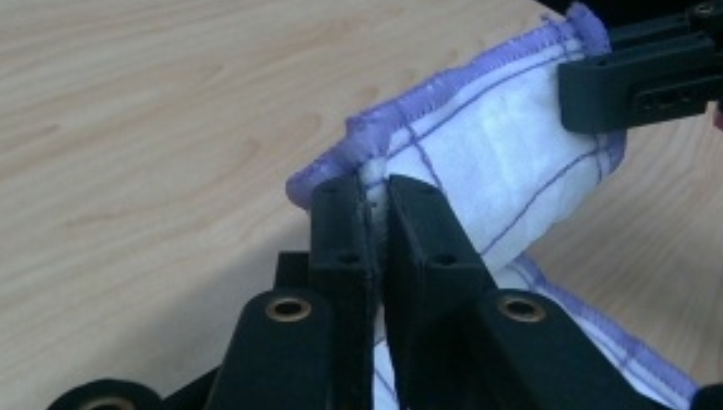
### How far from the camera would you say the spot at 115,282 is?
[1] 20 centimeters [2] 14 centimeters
[1] 20 centimeters

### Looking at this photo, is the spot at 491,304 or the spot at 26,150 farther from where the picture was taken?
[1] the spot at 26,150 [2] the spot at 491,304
[1] the spot at 26,150

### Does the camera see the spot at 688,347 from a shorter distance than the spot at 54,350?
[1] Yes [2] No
[2] No

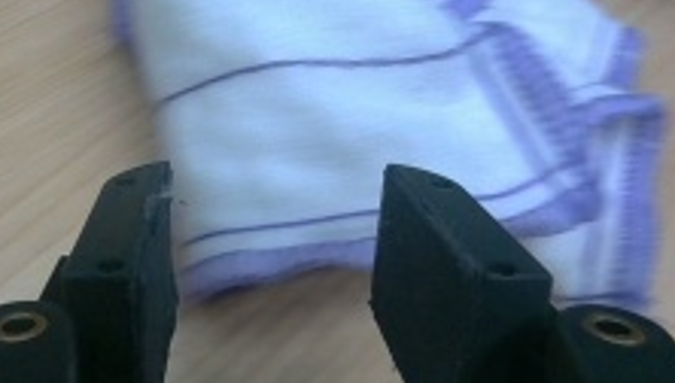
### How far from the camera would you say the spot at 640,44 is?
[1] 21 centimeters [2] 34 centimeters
[1] 21 centimeters

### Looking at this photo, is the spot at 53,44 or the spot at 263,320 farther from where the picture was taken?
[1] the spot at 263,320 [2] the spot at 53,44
[2] the spot at 53,44

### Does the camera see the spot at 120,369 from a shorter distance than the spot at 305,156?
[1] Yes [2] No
[1] Yes

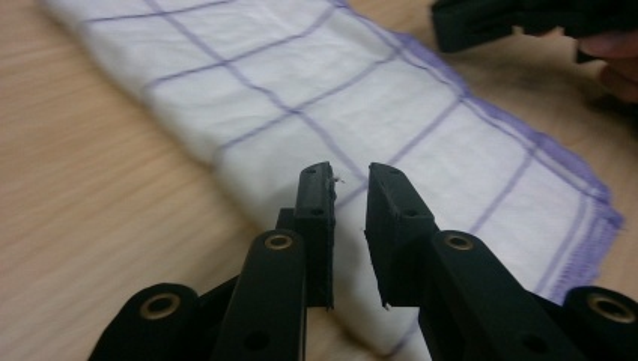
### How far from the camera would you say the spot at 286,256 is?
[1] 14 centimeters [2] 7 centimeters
[2] 7 centimeters

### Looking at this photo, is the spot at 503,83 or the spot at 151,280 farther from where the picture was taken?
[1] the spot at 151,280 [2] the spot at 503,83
[2] the spot at 503,83

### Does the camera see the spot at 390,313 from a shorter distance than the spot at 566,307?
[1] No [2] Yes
[1] No

